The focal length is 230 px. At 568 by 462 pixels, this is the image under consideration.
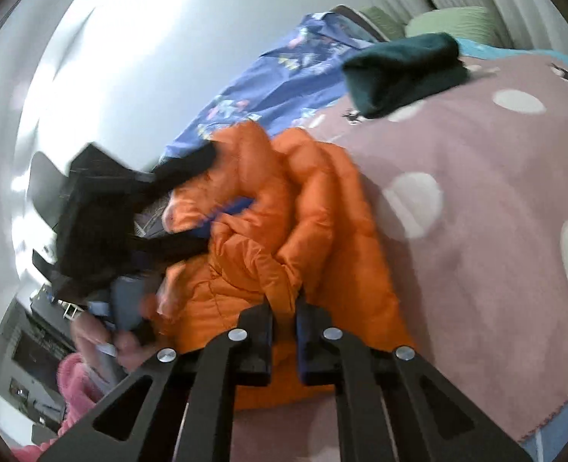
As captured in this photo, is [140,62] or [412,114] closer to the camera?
[412,114]

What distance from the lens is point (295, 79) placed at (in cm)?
100.0

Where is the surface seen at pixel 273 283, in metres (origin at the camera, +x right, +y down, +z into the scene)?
(-0.005, 0.025, 0.110)

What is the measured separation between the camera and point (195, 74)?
1151 mm

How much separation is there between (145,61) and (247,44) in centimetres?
71.7

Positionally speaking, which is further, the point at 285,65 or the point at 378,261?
the point at 285,65

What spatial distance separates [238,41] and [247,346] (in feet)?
5.087

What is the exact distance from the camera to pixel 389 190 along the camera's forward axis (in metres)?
0.239

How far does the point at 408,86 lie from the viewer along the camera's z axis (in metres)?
0.308

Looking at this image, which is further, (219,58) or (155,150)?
(155,150)

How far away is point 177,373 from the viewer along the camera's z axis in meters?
0.063

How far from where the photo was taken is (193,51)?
1069 mm

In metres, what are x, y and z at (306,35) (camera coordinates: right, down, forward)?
(0.115, -1.004, 0.890)

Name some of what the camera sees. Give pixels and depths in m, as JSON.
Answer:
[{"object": "folded dark green garment", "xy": [402, 69], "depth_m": 0.289}, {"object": "blue patterned quilt", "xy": [289, 80], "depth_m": 1.008}]

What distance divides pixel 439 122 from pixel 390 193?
13.0 cm

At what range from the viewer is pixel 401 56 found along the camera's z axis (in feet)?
0.922

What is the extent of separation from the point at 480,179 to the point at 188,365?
9.81 inches

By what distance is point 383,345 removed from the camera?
4.80 inches
